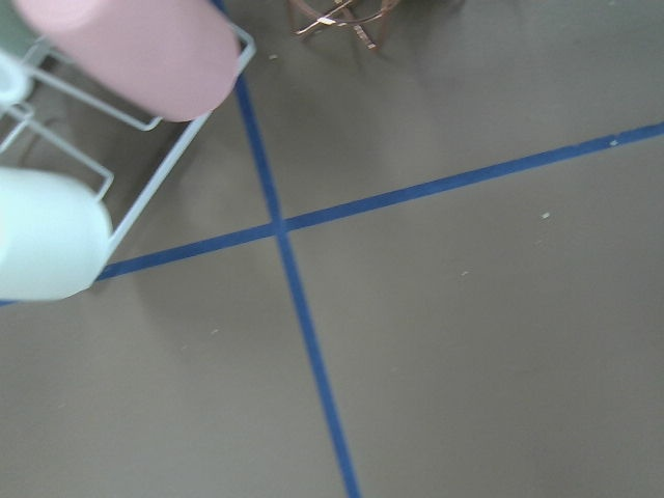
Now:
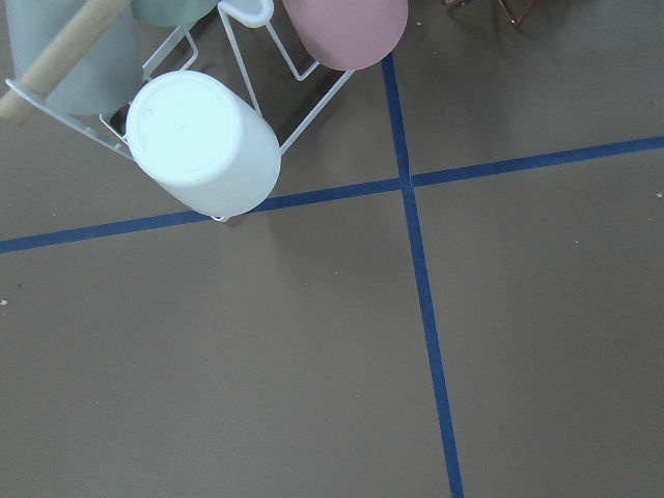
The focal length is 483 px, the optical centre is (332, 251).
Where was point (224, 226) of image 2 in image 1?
[87, 294]
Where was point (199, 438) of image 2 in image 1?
out of view
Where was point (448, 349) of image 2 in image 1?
[342, 400]
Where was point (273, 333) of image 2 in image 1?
[152, 407]
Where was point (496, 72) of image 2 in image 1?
[362, 100]
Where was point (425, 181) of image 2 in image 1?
[300, 223]
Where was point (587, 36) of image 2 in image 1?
[453, 55]
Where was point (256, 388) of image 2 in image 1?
[140, 469]
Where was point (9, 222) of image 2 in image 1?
out of view
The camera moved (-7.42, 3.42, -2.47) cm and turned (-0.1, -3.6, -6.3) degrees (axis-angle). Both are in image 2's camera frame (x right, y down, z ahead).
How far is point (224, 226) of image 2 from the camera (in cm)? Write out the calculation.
Match in image 1: (87, 294)
Lens distortion: small
With the camera's turn undone = (87, 294) rotated by (0.1, 3.6, 6.3) degrees = (121, 267)
Parallax in x = 121 − 224 = -103 px
Pixels from centre = 121 − 332 = -211 px
Depth = (focal length × move right − pixels from centre × move ahead) / parallax = (483 × (-7.42) − (-211) × (-2.47)) / (-103) = (-3583.86 − 521.17) / (-103) = -4105.03 / (-103) = 39.9 cm
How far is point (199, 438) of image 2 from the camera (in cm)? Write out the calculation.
Match in image 1: out of view, so can't triangulate
Estimated depth ≈ 38.8 cm
